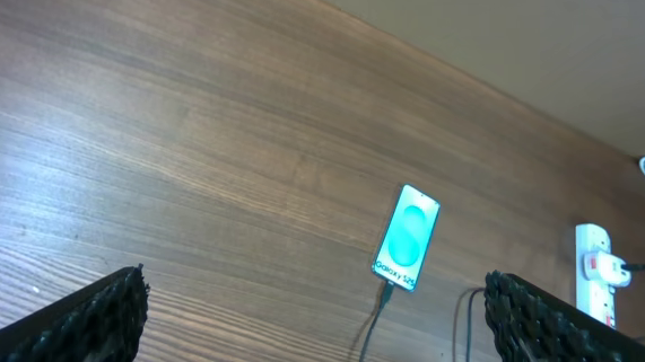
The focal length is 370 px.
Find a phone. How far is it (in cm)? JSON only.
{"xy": [397, 265], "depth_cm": 51.9}
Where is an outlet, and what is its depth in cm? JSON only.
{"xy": [595, 292], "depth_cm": 60.3}
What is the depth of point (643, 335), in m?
0.64
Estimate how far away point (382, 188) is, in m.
0.56
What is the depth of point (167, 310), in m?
0.41
